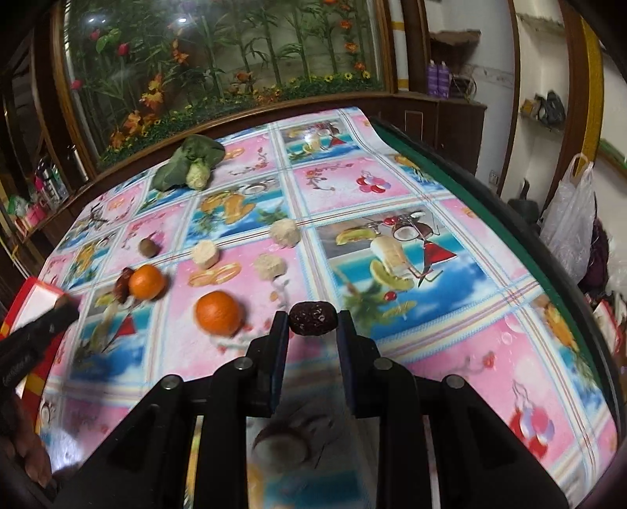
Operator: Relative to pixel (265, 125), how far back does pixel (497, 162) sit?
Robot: Pixel (497, 162) is 58.1 centimeters farther back.
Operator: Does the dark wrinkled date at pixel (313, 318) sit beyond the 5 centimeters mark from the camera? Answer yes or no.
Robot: Yes.
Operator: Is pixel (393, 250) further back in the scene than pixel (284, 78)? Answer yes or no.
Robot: No.
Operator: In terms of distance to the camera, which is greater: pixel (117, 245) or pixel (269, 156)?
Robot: Probably pixel (269, 156).
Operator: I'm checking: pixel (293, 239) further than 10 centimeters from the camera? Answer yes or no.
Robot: Yes.
